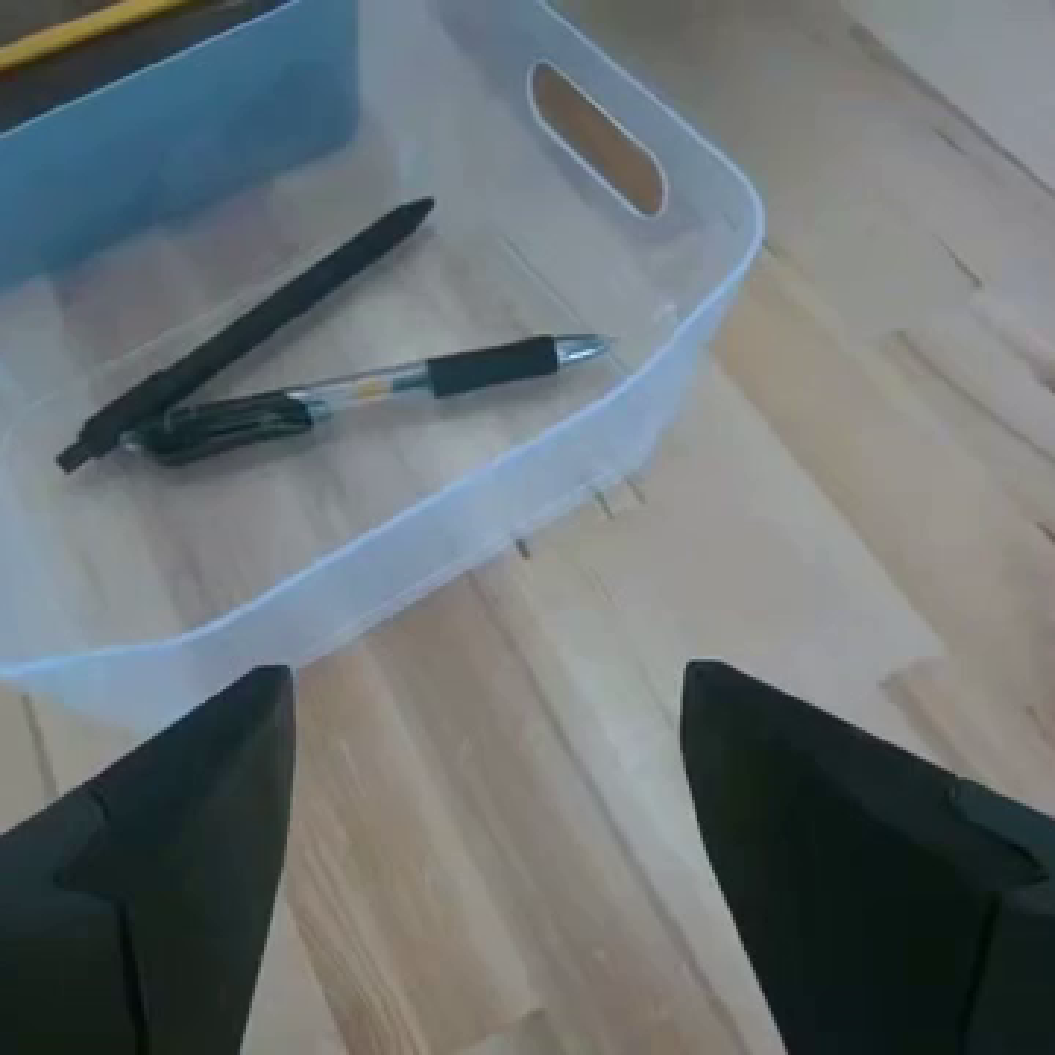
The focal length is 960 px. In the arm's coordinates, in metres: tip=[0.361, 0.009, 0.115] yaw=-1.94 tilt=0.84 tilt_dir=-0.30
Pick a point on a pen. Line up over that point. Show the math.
Pen: at (221, 426)
Where the gripper would land: (482, 865)
Gap right in the picture ≈ -0.070 m
Gap up in the picture ≈ 0.118 m
Picture right, in the arm's axes = (cos(yaw), sin(yaw)) = (cos(-1.94), sin(-1.94)) = (-0.361, -0.933)
Picture up, in the arm's axes = (-sin(yaw), cos(yaw)) = (0.933, -0.361)
Move = gap right × picture right + gap up × picture up = -0.070 × (-0.361, -0.933) + 0.118 × (0.933, -0.361) = (0.135, 0.023) m
New position = tip + move = (0.361, 0.009) + (0.135, 0.023) = (0.496, 0.032) m
Distance to move = √(0.135² + 0.023²) = 0.137 m
Lined up before moving (within 0.02 m)? 0.137 ≥ 0.02, so no
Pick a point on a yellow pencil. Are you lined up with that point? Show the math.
Yellow pencil: at (30, 42)
Where the gripper would land: (482, 865)
Gap right in the picture ≈ -0.166 m
Gap up in the picture ≈ 0.310 m
Picture right, in the arm's axes = (cos(yaw), sin(yaw)) = (cos(-1.94), sin(-1.94)) = (-0.361, -0.933)
Picture up, in the arm's axes = (-sin(yaw), cos(yaw)) = (0.933, -0.361)
Move = gap right × picture right + gap up × picture up = -0.166 × (-0.361, -0.933) + 0.310 × (0.933, -0.361) = (0.349, 0.043) m
New position = tip + move = (0.361, 0.009) + (0.349, 0.043) = (0.710, 0.052) m
Distance to move = √(0.349² + 0.043²) = 0.352 m
Lined up (within 0.02 m)? 0.352 ≥ 0.02, so no
